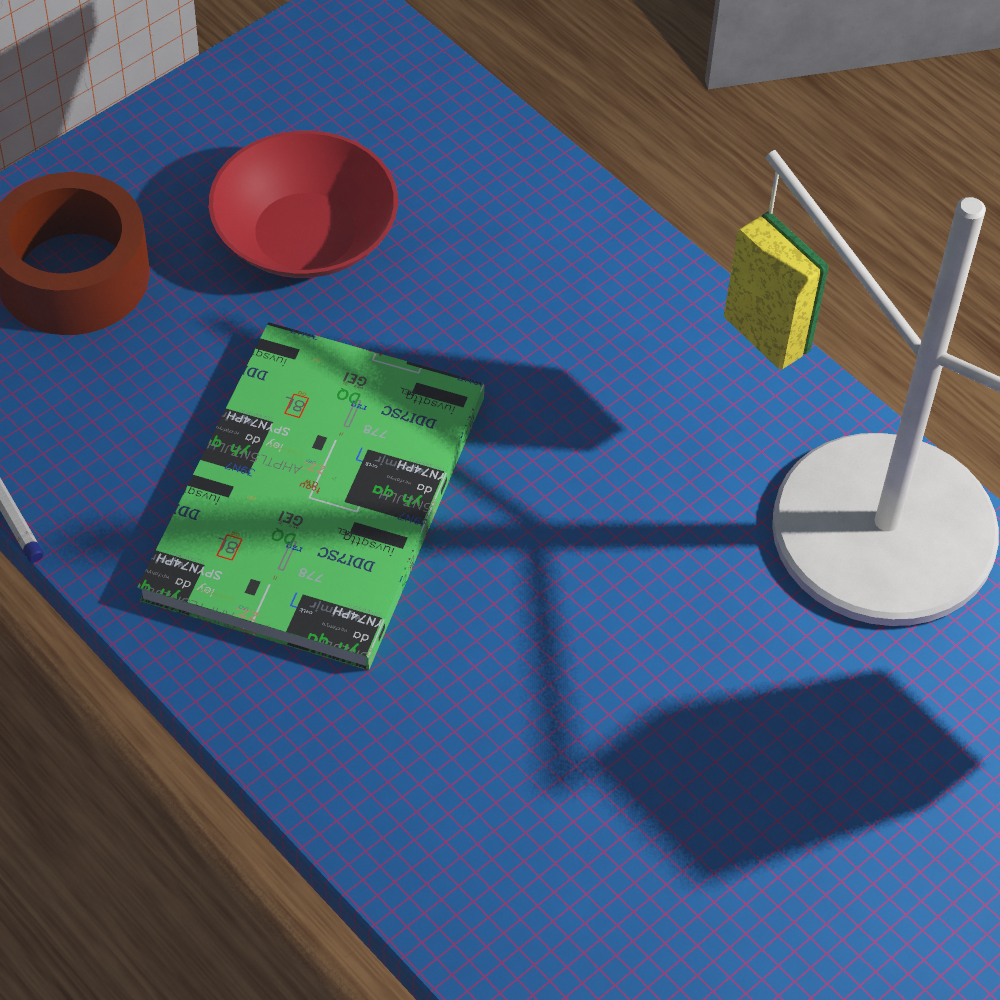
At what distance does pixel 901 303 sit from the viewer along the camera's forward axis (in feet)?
8.849

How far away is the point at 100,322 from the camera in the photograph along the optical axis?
5.736ft

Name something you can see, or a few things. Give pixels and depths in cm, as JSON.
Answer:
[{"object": "sponge", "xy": [775, 290], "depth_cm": 157.6}, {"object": "bowl", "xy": [303, 203], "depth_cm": 181.8}]

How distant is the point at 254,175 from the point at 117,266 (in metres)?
0.141

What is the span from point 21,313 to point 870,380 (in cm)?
113.7

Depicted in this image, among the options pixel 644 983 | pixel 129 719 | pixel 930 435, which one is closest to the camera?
pixel 644 983

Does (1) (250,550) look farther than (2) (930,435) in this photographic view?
No

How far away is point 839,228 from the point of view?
2.754 meters

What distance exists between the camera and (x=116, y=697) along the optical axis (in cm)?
240.1

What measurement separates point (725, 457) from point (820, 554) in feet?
0.337

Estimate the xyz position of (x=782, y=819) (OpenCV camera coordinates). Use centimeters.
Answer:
(17.1, 19.3, 155.5)

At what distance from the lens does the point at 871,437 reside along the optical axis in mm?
1703

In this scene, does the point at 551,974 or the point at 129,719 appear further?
the point at 129,719

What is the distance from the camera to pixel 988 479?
2571 mm

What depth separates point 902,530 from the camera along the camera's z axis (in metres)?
1.661

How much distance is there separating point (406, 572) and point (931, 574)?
0.335 m

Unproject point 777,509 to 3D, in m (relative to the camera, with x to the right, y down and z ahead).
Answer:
(0.180, 0.006, 1.669)

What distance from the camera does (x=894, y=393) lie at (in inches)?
103.52
